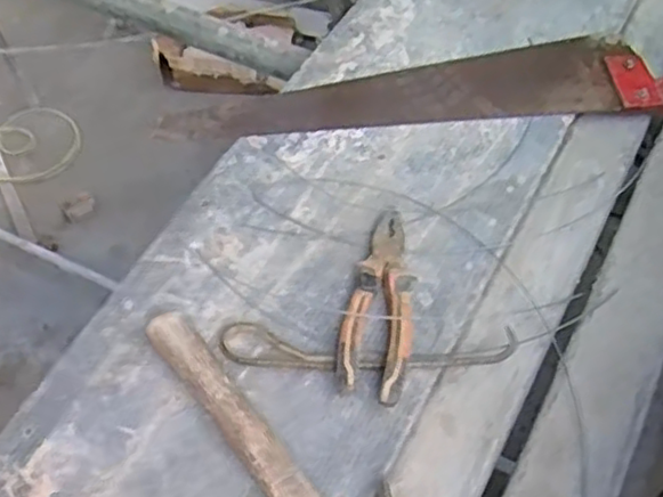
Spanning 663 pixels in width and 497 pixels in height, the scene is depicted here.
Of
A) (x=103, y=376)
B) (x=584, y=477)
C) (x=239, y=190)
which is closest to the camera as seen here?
(x=584, y=477)

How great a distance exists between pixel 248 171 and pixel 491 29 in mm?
334

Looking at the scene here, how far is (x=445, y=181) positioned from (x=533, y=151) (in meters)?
0.098

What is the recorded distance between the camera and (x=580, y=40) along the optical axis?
2.725 ft

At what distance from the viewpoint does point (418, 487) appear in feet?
1.955

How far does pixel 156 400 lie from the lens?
63.5cm

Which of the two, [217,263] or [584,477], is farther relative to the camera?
[217,263]

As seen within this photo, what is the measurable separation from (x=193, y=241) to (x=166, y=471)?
0.216 metres

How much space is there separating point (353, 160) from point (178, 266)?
202mm

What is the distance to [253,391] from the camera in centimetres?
63.7

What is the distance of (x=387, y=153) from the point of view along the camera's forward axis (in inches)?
29.85

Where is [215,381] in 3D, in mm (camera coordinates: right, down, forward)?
(-95, 109, 621)

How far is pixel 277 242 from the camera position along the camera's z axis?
2.332 ft

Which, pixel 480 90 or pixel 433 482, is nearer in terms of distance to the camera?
pixel 433 482

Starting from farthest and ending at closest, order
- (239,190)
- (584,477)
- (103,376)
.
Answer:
1. (239,190)
2. (103,376)
3. (584,477)

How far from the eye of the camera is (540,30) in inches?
33.33

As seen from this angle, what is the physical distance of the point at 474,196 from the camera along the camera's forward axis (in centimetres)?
72.4

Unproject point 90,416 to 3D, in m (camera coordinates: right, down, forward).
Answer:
(-0.199, 0.139, 0.630)

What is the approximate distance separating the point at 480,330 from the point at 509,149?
0.199 metres

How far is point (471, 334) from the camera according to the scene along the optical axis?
2.164 ft

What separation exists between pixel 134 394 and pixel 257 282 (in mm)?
144

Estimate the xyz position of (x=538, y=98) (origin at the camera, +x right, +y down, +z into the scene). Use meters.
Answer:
(0.219, -0.159, 0.785)
